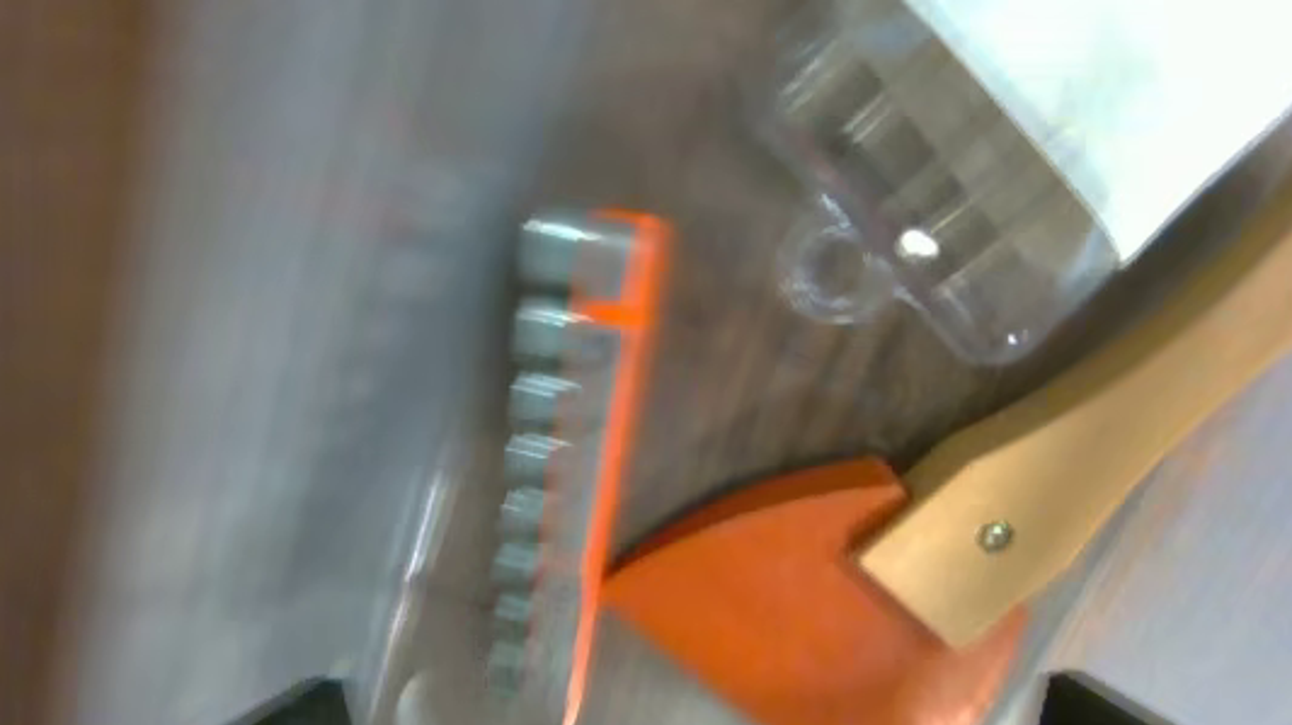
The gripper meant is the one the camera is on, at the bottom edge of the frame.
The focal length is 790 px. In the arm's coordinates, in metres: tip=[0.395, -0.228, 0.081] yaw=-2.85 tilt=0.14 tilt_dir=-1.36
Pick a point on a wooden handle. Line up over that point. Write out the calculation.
Wooden handle: at (1033, 474)
Spot straight below the gripper: (692, 464)
Error right in the picture ≈ 0.068 m
Error up in the picture ≈ 0.007 m
Picture right, in the arm's axes = (cos(yaw), sin(yaw)) = (cos(-2.85), sin(-2.85)) = (-0.958, -0.287)
Picture up, in the arm's axes = (-sin(yaw), cos(yaw)) = (0.287, -0.958)
Move = error right × picture right + error up × picture up = 0.068 × (-0.958, -0.287) + 0.007 × (0.287, -0.958) = (-0.063, -0.026) m
Target = tip + move = (0.395, -0.228) + (-0.063, -0.026) = (0.332, -0.254) m
Distance to move = √((-0.063)² + (-0.026)²) = 0.068 m
Already lined up (within 0.02 m)? 0.068 ≥ 0.02, so no
